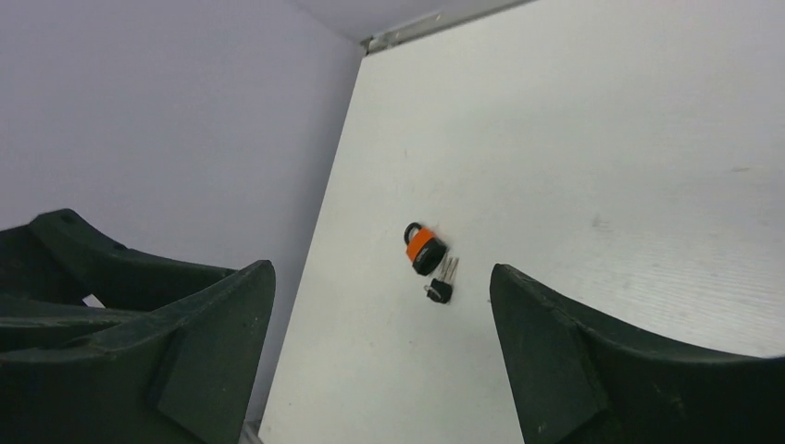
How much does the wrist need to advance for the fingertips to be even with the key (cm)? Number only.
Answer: 15.2
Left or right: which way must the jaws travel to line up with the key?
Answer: right
